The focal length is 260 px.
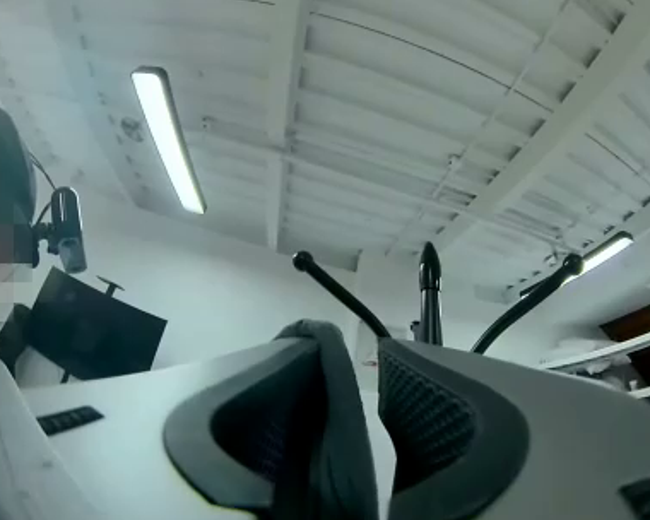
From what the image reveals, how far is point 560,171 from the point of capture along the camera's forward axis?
127.5cm

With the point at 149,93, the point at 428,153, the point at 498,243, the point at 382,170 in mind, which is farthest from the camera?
the point at 498,243

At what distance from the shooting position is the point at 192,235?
2.625 meters

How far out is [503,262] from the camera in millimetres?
2412

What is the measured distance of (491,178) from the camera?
1.510 m

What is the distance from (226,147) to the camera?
5.916 ft

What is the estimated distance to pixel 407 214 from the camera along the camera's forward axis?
205.9 cm

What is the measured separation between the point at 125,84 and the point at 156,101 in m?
0.887

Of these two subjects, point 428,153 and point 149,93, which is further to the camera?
point 428,153

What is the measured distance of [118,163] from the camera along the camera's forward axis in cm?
207.9

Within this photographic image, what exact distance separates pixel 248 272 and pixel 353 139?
168.1cm

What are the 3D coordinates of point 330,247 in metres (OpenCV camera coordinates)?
(0.062, -0.136, 2.797)

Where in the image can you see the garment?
[324,454]

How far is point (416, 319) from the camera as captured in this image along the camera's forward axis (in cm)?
244.2

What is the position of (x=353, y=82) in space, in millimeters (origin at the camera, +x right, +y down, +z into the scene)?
(138, -942, 1166)

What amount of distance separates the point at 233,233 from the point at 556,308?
160.60 inches

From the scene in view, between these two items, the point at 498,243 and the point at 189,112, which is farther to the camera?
the point at 498,243

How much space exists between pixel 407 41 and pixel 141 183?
9.692ft
